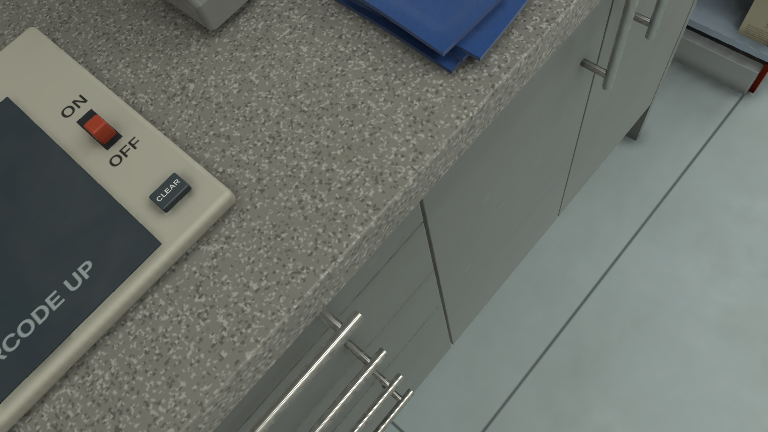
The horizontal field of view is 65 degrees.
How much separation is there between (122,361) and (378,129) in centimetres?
24.3

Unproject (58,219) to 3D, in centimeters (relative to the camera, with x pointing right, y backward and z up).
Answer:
(-24.0, -44.8, -0.3)

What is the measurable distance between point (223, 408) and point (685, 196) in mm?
1234

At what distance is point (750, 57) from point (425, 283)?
1.195 m

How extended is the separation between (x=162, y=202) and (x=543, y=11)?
0.327 meters

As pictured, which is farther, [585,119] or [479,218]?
[585,119]

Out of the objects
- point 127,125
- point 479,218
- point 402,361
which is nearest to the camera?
point 127,125

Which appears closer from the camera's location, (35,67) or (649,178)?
(35,67)

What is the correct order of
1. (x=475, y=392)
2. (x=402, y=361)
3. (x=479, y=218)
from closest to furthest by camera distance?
(x=479, y=218) → (x=402, y=361) → (x=475, y=392)

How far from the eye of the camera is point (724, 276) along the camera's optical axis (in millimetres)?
1268

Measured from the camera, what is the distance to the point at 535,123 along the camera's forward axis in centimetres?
73.0

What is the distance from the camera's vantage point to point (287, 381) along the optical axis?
0.591m

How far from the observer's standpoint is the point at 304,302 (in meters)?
0.415

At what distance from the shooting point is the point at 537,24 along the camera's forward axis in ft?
1.574

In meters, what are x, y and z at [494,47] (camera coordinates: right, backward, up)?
(0.087, -0.477, 0.132)

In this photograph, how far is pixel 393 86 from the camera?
0.476 meters

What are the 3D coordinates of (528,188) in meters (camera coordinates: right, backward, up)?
(0.211, -0.890, 0.040)

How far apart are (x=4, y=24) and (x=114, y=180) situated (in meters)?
0.247

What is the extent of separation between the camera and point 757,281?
4.114 ft

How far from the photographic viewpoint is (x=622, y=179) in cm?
139.3

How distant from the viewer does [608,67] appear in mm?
698

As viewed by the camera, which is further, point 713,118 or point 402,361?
point 713,118

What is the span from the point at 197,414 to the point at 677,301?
113.6 cm
